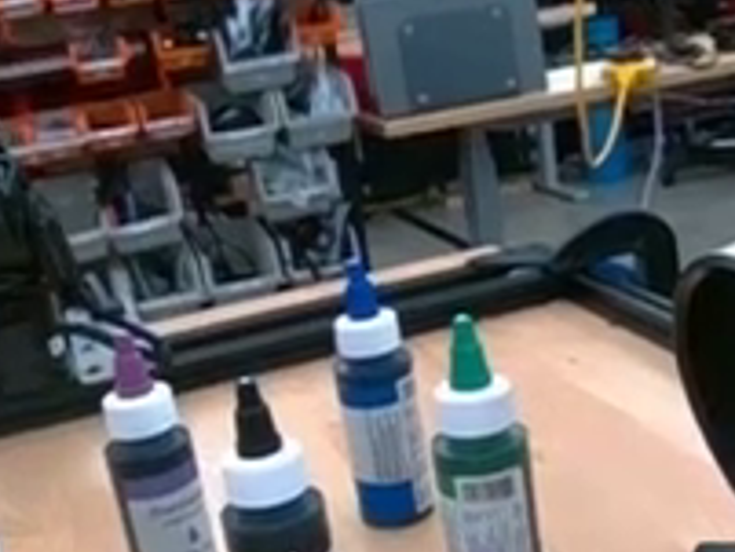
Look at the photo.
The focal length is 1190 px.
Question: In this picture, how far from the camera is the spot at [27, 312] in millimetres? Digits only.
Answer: 726

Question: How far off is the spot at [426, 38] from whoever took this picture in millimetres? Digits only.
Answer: 2394

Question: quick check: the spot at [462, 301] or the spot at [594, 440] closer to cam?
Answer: spot at [594, 440]

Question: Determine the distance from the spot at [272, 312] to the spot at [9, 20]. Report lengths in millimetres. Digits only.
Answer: 1680

